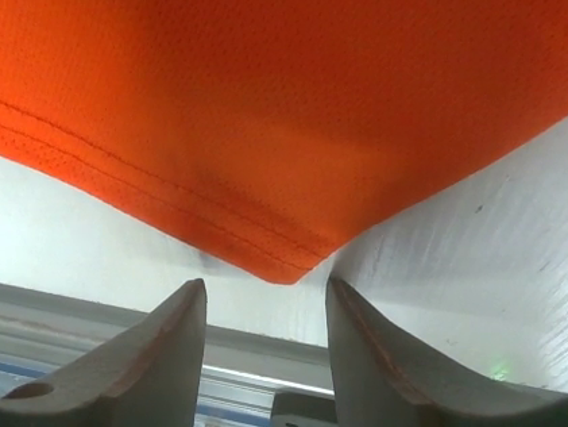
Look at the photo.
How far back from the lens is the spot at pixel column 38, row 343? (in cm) Somewhere near 23.1 cm.
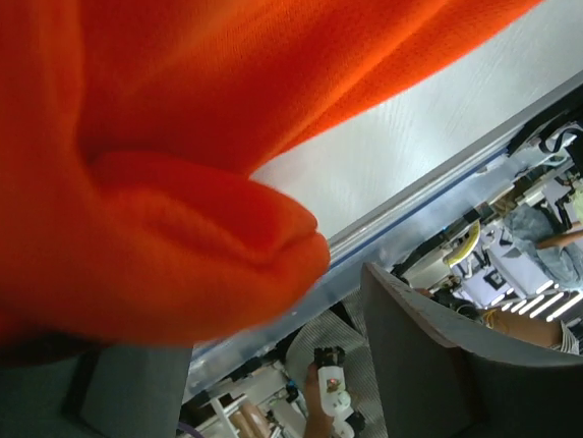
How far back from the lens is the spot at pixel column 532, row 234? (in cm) Somewhere near 268.1 cm.
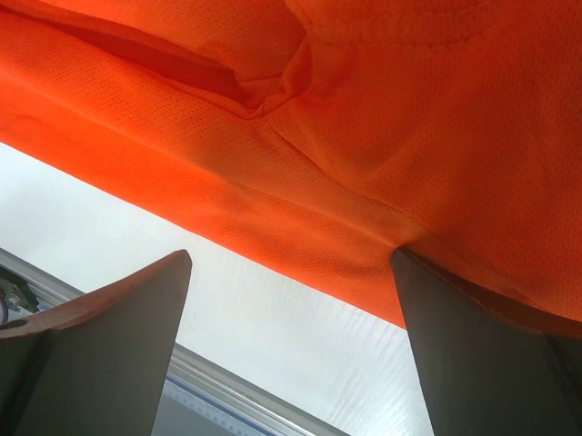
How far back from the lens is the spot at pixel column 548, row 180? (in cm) Somewhere near 10.1 cm.
